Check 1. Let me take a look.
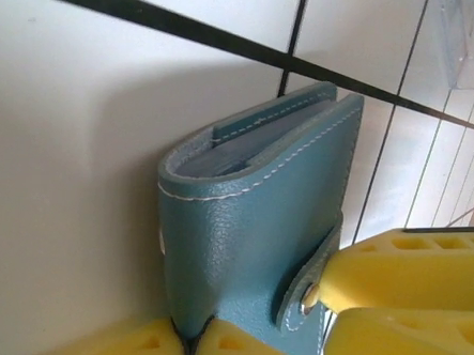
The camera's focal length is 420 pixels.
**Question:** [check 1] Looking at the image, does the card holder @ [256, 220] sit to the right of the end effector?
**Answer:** Yes.

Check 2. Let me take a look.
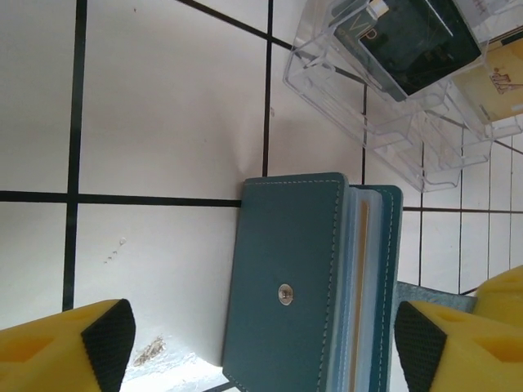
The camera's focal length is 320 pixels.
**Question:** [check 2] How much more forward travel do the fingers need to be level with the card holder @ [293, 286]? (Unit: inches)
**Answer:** 1.5

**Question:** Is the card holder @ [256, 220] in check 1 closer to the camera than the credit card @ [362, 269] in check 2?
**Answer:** Yes.

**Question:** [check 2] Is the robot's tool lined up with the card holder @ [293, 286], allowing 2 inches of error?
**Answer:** Yes.

